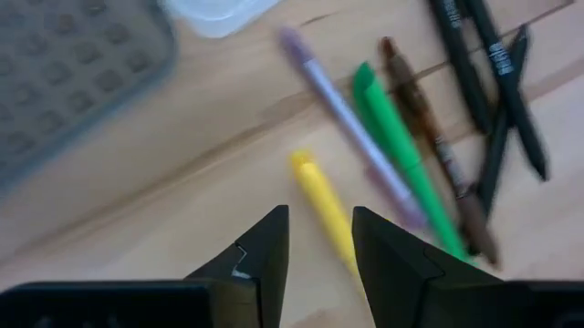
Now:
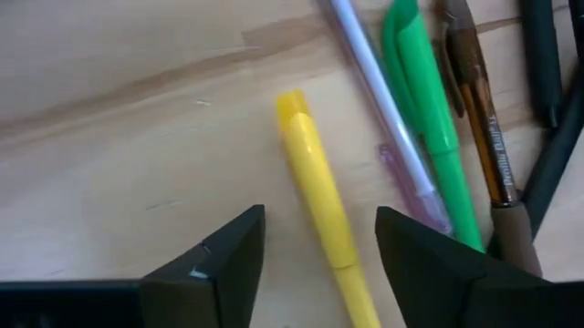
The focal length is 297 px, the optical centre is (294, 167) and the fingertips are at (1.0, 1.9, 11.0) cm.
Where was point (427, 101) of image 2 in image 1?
[392, 133]
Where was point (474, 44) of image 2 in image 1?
[415, 90]
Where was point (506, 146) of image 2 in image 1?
[457, 154]
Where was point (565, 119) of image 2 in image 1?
[498, 125]
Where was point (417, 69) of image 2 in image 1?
[380, 114]
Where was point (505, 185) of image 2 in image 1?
[456, 184]
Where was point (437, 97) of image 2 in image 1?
[398, 129]
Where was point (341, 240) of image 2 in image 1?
[348, 240]
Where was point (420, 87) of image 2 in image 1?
[384, 125]
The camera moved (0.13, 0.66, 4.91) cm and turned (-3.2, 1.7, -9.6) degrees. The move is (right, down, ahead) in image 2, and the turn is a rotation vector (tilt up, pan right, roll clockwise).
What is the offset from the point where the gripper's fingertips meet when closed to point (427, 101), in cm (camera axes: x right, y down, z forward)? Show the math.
Same point in image 1: (392, 133)
Lens distortion: small
With the camera's turn undone = (392, 133) rotated by (3.2, -1.7, 9.6) degrees = (389, 133)
Shift in x = 389 - 427 = -38 px
Pixels from centre = 389 - 294 = 95 px
Depth = (focal length * move right - pixels from centre * move ahead) / shift = (297 * 0.13 - 95 * 4.91) / (-38) = (38.61 - 466.45) / (-38) = -427.84 / (-38) = 11.3 cm
Right of the camera = (x - centre x) * depth / focal length = (427 - 294) * 11.3 / 297 = 5.1 cm
Down from the camera = (y - centre y) * depth / focal length = (101 - 167) * 11.3 / 297 = -2.5 cm
From the fingertips = (right, down, depth) - fingertips = (5.1, -2.5, 11.3) - (1.0, 1.9, 11.0) = (4.1, -4.4, 0.3) cm
Would the fingertips close on that exact spot? no
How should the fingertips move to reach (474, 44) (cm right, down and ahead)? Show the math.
Same point in image 1: (415, 90)
Lens distortion: small
With the camera's turn undone = (415, 90) rotated by (3.2, -1.7, 9.6) degrees = (419, 94)
Shift in x = 419 - 474 = -55 px
Pixels from centre = 419 - 294 = 125 px
Depth = (focal length * move right - pixels from centre * move ahead) / shift = (297 * 0.13 - 125 * 4.91) / (-55) = (38.61 - 613.75) / (-55) = -575.14 / (-55) = 10.5 cm
Right of the camera = (x - centre x) * depth / focal length = (474 - 294) * 10.5 / 297 = 6.4 cm
Down from the camera = (y - centre y) * depth / focal length = (44 - 167) * 10.5 / 297 = -4.3 cm
From the fingertips = (right, down, depth) - fingertips = (6.4, -4.3, 10.5) - (1.0, 1.9, 11.0) = (5.4, -6.2, -0.5) cm
Would the fingertips close on that exact spot? no
